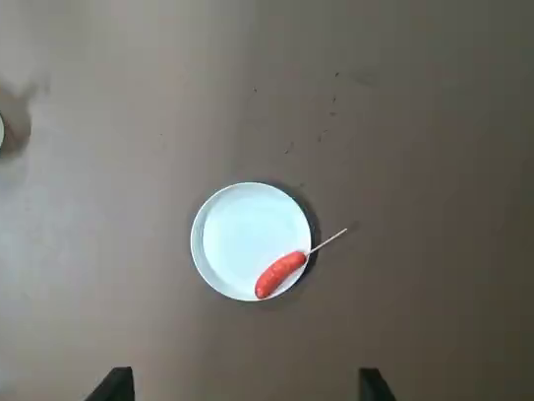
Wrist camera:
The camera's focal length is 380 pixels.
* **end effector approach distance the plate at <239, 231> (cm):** 43.6
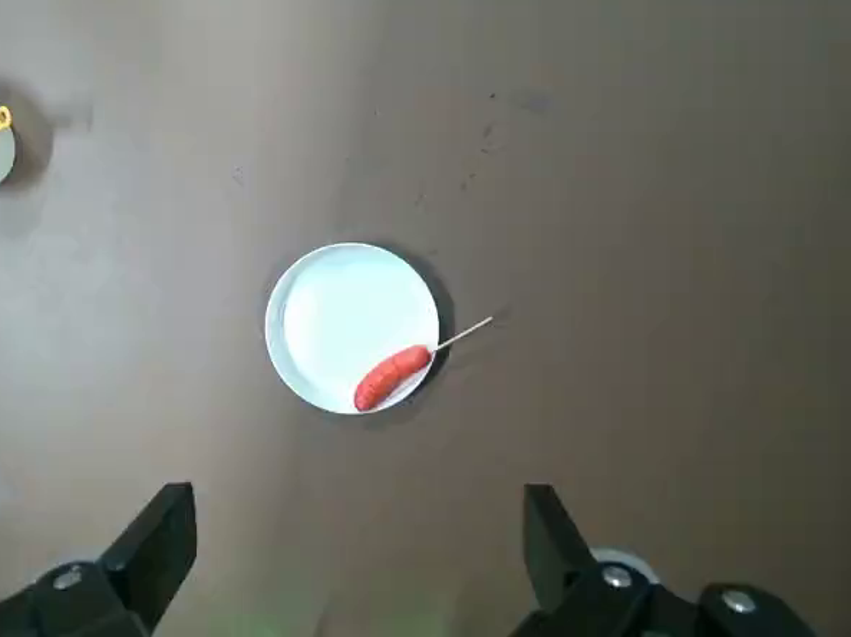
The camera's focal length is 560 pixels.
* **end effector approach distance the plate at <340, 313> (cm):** 43.8
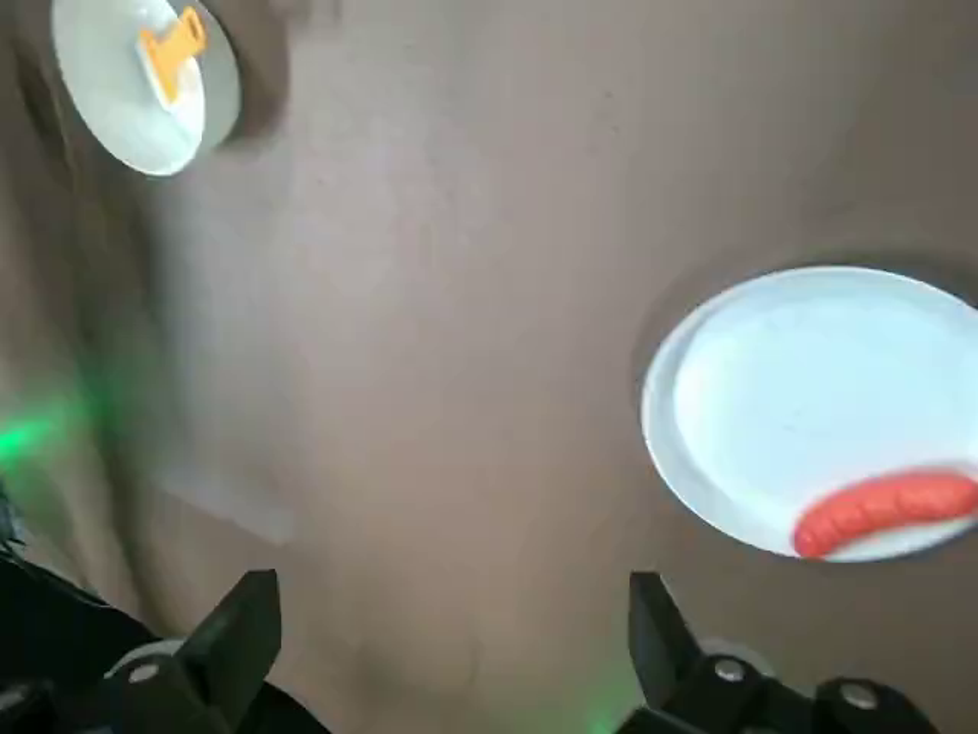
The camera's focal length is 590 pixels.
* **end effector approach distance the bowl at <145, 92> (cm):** 27.8
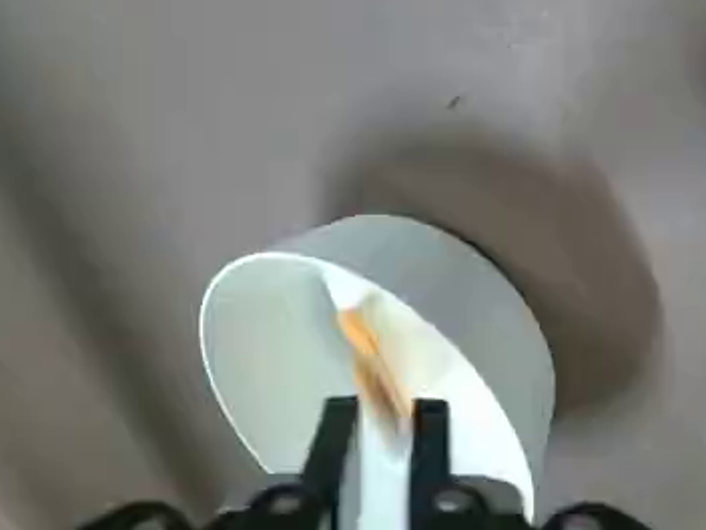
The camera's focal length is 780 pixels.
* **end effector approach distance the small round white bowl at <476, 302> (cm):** 5.7
